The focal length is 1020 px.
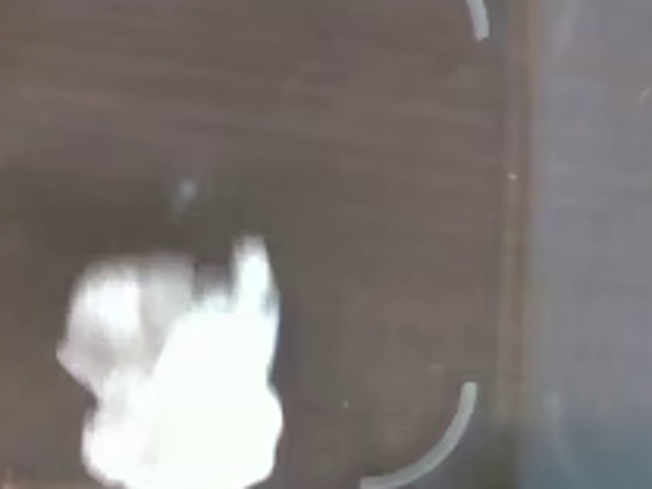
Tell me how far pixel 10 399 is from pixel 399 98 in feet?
0.418

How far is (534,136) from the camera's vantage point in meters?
0.273

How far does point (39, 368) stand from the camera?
259 millimetres

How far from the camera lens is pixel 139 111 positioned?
26.6 centimetres

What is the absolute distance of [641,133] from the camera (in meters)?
0.189

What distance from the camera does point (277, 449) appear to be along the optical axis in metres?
0.261

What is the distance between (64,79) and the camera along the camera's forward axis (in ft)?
0.871

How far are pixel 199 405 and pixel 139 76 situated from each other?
87 millimetres

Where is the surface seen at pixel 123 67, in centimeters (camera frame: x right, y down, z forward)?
(-5.4, -4.7, 26.7)

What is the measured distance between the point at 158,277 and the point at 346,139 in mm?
61

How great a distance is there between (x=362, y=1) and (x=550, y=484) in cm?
13.2

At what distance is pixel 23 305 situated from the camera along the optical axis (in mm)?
260

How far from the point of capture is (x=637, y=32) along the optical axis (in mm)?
193

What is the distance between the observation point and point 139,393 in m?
0.260

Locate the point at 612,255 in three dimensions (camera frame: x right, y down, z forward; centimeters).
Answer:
(5.6, 0.2, 20.4)

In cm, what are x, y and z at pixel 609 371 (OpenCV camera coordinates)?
(5.7, 2.5, 21.1)
